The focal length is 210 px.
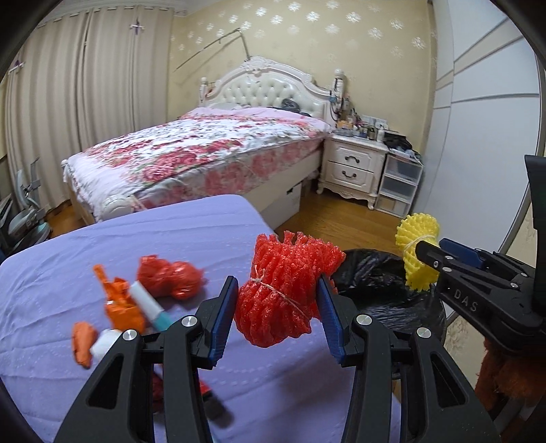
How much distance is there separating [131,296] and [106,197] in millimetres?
415

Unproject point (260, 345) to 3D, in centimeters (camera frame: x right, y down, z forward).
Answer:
(-0.9, 6.4, 10.3)

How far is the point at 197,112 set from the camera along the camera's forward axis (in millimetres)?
2027

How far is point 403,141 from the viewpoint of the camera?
1.369m

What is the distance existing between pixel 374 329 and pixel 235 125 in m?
1.504

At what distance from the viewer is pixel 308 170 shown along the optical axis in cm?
156.7

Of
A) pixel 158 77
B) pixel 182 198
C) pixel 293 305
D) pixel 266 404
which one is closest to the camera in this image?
pixel 293 305

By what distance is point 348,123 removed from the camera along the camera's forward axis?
5.477ft

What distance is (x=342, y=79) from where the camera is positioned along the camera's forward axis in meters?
1.551

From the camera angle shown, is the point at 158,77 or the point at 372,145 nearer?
the point at 372,145

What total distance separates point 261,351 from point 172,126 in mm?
1907

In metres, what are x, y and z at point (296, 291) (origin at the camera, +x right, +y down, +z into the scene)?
(0.010, 0.032, 0.105)

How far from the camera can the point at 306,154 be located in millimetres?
1385

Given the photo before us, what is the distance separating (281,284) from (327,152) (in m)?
1.730

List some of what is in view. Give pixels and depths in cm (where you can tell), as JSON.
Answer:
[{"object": "red crumpled wrapper", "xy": [169, 278], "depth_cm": 20.2}, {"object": "small orange scrap", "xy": [83, 342]}, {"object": "orange wrapper", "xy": [121, 303], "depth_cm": 15.3}, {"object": "tabletop", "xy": [102, 239], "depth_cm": 28.2}, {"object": "red foam net", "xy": [285, 290]}]

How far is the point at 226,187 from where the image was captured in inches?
31.47

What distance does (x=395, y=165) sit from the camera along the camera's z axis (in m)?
1.460

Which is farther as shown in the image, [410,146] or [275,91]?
[275,91]
